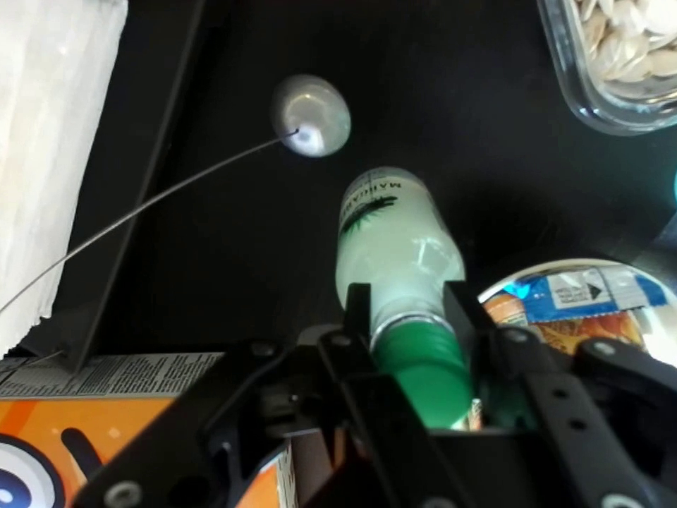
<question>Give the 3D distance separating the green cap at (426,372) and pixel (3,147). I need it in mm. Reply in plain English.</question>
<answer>Measured point to point, the green cap at (426,372) and pixel (3,147) are 166mm apart.</answer>
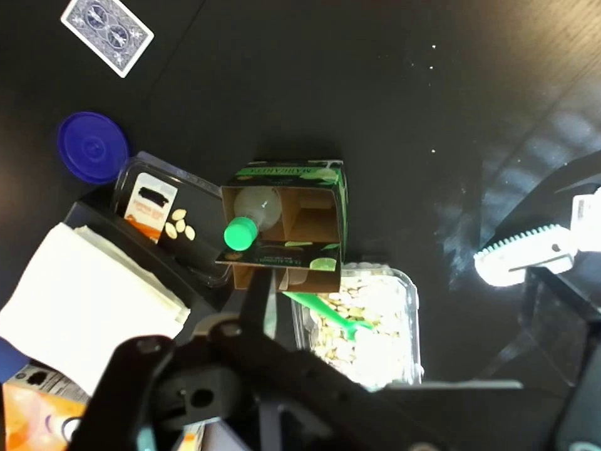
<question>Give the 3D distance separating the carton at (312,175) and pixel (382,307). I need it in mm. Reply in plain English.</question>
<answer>Measured point to point, the carton at (312,175) and pixel (382,307) are 186mm apart.</answer>
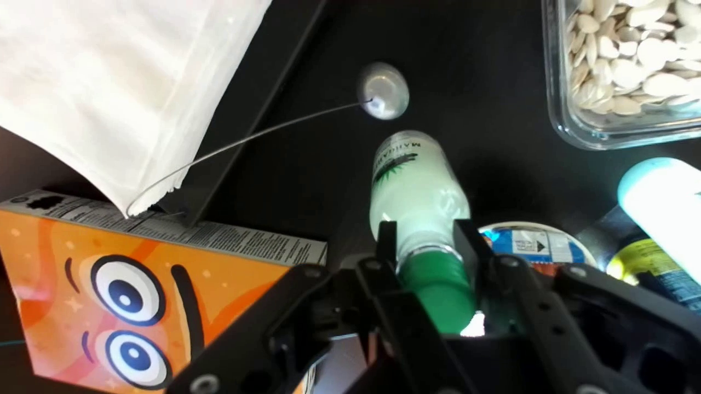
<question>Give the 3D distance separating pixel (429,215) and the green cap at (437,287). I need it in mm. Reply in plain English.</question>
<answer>Measured point to point, pixel (429,215) and the green cap at (437,287) are 46mm apart.</answer>
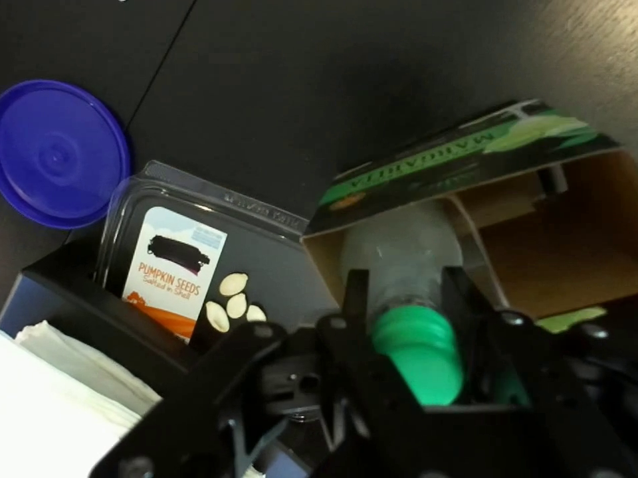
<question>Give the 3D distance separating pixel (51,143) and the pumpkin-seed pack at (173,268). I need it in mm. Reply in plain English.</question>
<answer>Measured point to point, pixel (51,143) and the pumpkin-seed pack at (173,268) are 104mm apart.</answer>
